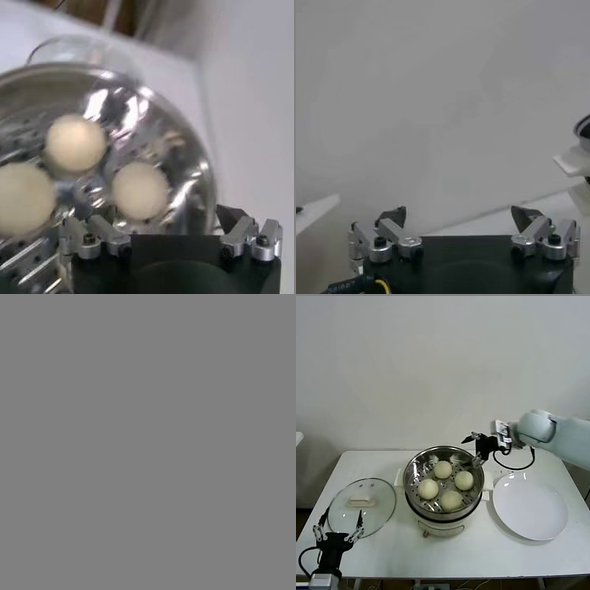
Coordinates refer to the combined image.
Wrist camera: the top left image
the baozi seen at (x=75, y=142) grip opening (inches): 2.9
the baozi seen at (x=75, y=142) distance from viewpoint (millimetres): 329
